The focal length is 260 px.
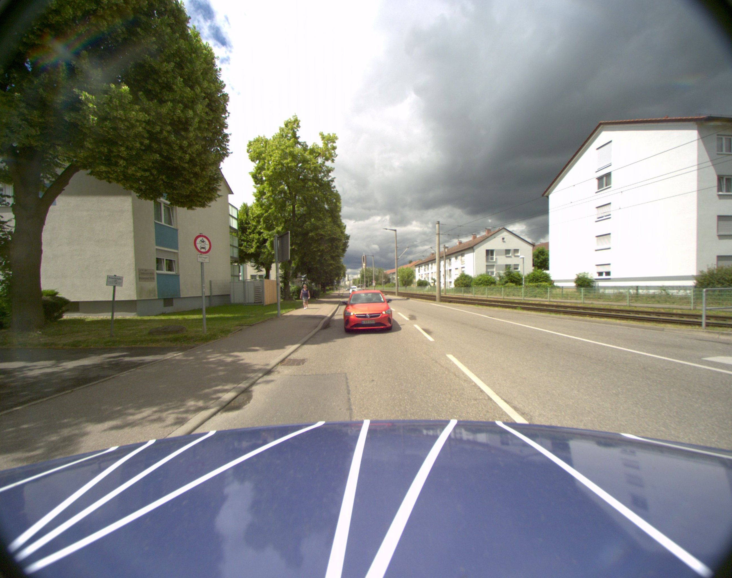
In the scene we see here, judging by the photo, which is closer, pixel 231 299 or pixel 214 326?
pixel 214 326

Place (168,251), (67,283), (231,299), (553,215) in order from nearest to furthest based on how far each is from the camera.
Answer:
(67,283) < (168,251) < (231,299) < (553,215)

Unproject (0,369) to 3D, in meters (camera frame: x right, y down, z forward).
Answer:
(-7.76, 1.64, 5.44)

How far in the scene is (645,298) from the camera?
16.8m

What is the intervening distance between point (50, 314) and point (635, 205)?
1422 inches

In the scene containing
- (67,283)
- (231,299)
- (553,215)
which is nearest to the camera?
(67,283)

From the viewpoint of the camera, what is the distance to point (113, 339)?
25.4ft

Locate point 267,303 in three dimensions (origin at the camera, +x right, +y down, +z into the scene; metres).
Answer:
(-7.34, 0.87, 18.81)

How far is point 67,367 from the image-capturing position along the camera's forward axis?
5552 millimetres

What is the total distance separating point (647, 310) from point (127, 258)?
27310mm

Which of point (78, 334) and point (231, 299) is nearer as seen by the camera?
point (78, 334)

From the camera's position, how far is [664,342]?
6603 mm

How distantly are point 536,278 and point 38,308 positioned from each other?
36310 millimetres

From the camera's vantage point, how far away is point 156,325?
10413mm

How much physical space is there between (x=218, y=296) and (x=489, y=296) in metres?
25.6

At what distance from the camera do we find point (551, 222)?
29624 millimetres

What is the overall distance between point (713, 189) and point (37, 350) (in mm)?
34646

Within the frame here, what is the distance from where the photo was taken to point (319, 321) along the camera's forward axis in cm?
1185

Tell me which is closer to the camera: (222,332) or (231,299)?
(222,332)

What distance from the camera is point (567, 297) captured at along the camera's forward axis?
21.8m

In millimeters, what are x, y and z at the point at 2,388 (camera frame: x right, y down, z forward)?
(-6180, 1638, 4349)

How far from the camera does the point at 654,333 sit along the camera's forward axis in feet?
23.7

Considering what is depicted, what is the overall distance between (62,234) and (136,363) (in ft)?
36.6
